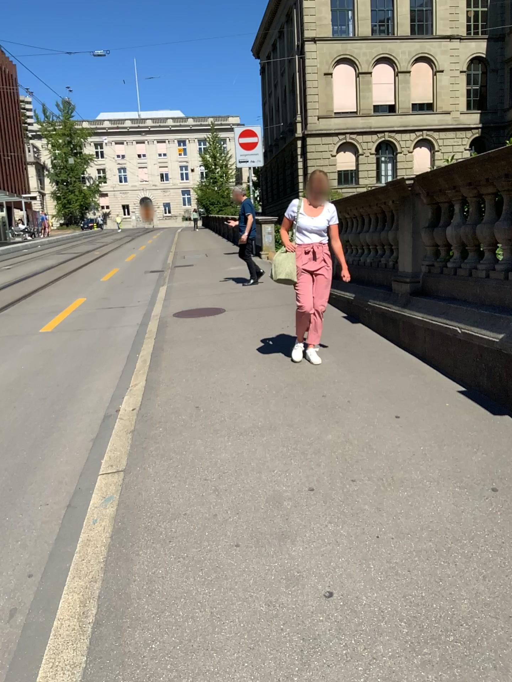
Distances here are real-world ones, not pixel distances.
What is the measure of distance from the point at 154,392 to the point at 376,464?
2.07 metres

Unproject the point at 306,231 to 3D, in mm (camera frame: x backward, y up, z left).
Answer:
(-4849, 927, -433)

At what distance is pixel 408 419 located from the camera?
3.59m

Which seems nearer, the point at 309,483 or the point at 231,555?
the point at 231,555

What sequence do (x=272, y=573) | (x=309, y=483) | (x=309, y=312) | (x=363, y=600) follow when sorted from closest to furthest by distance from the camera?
1. (x=363, y=600)
2. (x=272, y=573)
3. (x=309, y=483)
4. (x=309, y=312)

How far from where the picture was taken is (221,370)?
4.93 meters

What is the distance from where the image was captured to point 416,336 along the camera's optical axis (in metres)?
4.86

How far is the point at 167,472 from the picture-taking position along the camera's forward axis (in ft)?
10.3

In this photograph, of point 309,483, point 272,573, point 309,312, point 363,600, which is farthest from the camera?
point 309,312

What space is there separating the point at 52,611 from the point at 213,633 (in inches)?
28.1

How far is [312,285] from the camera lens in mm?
4869

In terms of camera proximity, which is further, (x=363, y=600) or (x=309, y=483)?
(x=309, y=483)

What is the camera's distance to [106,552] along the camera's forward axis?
2.45 metres

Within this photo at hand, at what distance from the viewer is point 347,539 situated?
93.6 inches

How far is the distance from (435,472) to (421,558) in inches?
29.0

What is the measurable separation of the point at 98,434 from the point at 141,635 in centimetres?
190

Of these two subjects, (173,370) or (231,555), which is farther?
(173,370)

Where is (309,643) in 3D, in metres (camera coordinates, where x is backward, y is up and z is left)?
(-1.84, -0.97, -0.17)

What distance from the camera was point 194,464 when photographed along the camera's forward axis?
10.5 feet

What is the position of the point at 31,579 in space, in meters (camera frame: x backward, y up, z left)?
(-2.43, -1.01, 0.95)

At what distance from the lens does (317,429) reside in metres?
3.55

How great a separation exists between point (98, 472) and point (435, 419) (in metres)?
2.05

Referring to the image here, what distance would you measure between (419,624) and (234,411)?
2.26m
